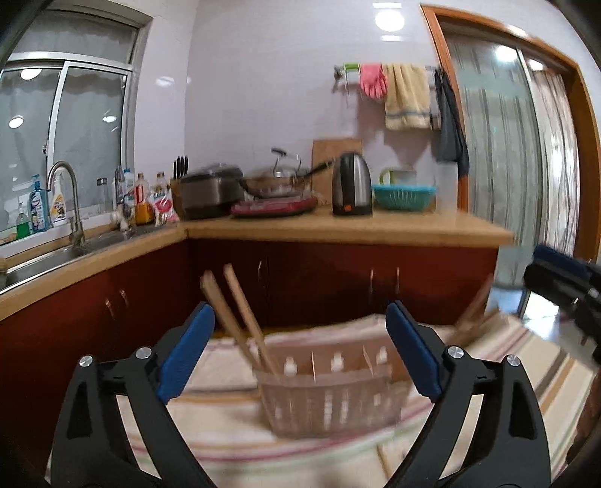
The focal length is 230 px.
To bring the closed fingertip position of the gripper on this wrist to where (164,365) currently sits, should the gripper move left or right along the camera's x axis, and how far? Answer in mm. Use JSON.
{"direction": "left", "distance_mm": 49}

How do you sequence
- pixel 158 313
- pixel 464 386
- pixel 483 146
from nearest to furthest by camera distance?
pixel 464 386 < pixel 158 313 < pixel 483 146

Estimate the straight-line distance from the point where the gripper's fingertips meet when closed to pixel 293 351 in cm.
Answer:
15.4

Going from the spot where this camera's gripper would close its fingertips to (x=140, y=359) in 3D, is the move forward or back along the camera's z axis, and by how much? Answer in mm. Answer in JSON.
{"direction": "back", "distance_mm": 68}

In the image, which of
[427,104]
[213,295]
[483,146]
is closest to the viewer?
[213,295]

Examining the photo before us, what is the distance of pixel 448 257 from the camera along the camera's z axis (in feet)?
1.85

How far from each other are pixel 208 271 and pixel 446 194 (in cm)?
103.0

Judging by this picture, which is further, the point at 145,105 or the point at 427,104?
the point at 145,105

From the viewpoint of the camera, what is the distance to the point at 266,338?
19.51 inches

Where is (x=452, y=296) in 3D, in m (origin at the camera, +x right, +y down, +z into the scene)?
(0.463, 0.166, 0.587)

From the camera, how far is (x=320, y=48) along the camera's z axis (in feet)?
3.22

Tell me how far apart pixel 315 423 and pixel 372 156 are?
3.738ft

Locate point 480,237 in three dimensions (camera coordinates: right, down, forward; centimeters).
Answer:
(50.3, -1.4, 50.7)

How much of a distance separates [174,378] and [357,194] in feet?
2.51

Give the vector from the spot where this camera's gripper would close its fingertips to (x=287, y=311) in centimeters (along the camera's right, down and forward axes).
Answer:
(-4.6, 20.2, 64.7)

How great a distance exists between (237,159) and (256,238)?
812 mm

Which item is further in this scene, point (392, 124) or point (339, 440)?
point (392, 124)

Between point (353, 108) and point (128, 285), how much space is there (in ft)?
4.13

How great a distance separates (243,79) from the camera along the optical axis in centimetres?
117.7

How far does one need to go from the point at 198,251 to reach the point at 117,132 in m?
1.09

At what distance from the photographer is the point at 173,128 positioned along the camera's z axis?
130.3cm

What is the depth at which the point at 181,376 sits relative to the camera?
0.236ft

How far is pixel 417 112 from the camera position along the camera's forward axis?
0.86 metres

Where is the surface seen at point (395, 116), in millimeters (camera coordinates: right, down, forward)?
(454, -607, 927)

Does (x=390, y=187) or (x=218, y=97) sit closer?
(x=390, y=187)

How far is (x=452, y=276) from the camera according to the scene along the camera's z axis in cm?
57.4

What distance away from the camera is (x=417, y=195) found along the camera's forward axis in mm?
806
